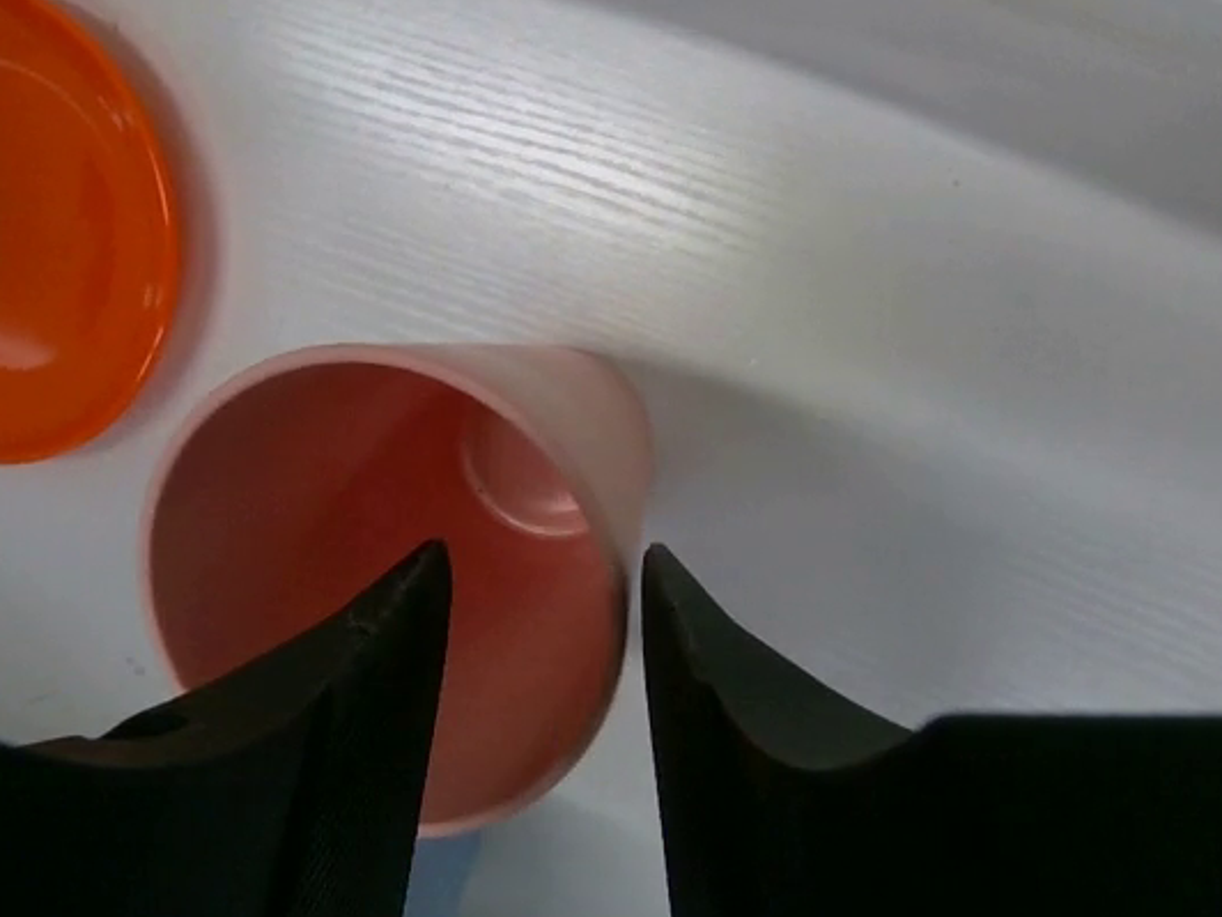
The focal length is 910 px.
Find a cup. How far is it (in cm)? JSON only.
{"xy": [331, 460], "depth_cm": 19.6}
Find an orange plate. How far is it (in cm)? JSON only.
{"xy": [3, 247], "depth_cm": 28.9}
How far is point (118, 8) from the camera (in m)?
0.269
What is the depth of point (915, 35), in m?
0.225
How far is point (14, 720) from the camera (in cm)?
33.8
